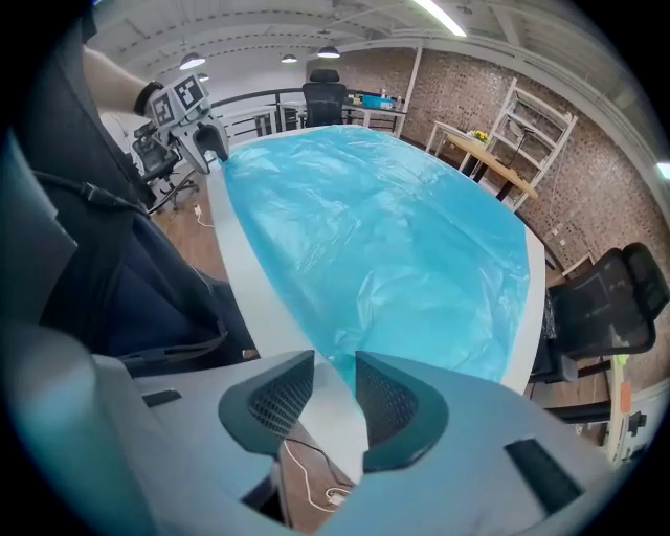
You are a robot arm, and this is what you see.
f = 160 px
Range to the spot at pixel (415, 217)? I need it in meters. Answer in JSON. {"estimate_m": 0.198}
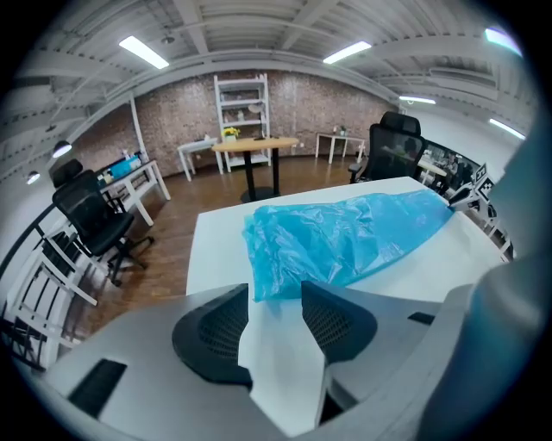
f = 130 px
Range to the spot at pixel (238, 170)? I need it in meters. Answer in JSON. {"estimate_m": 2.807}
